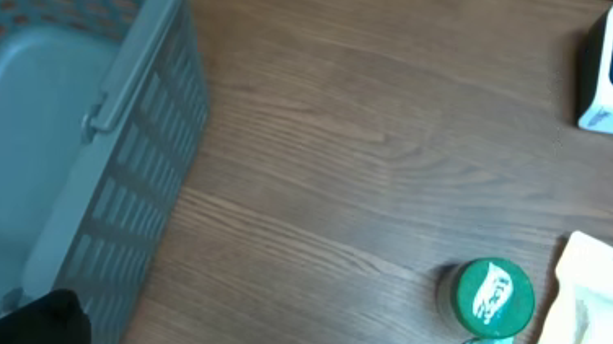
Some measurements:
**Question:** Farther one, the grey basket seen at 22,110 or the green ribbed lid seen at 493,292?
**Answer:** The grey basket.

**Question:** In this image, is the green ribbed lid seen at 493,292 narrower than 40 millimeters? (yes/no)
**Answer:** No.

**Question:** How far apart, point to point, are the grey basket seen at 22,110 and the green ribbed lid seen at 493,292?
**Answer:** Approx. 0.483 meters.

